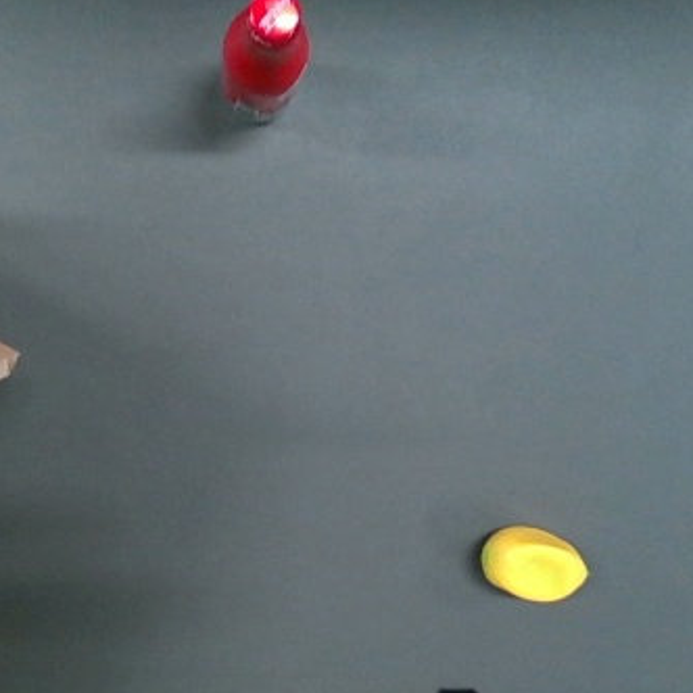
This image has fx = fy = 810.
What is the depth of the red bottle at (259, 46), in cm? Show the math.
Actual size ≈ 5.2 cm
Edges: (227, 30), (305, 69)
Size in the image = sqrt((305 - 227)^2 + (69 - 30)^2) = 87 px
Depth = focal length * actual size / size in the image = 810 * 5.2 / 87 = 48.4 cm
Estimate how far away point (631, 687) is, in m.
0.713
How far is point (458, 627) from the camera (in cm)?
69.3
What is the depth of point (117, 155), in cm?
60.1
